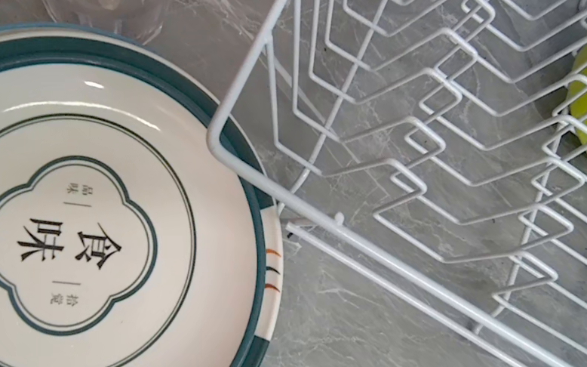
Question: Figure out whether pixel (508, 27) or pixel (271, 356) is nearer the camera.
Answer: pixel (271, 356)

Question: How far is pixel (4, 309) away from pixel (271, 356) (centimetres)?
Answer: 14.1 cm

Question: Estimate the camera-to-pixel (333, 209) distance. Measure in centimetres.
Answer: 31.8 cm

